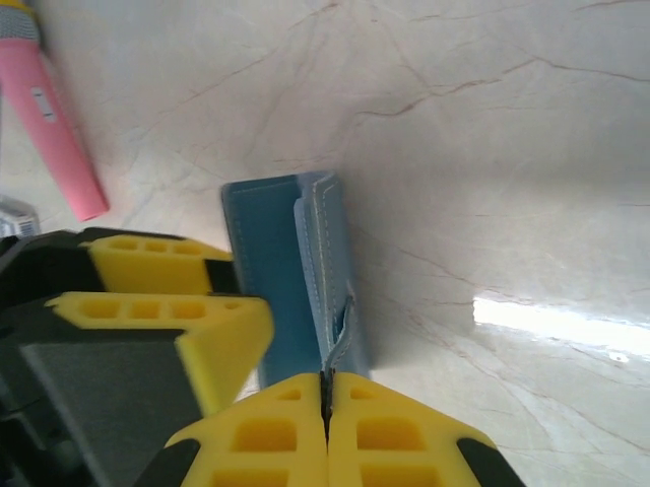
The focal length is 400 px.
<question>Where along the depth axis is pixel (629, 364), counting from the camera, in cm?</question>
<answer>~13.7 cm.</answer>
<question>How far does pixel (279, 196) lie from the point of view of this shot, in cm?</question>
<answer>~14.8 cm.</answer>
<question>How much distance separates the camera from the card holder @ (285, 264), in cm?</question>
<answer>~15.0 cm.</answer>
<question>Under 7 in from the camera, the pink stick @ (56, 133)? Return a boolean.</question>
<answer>False</answer>
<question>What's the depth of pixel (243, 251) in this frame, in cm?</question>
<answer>~14.3 cm.</answer>
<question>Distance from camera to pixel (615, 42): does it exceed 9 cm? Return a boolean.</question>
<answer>True</answer>
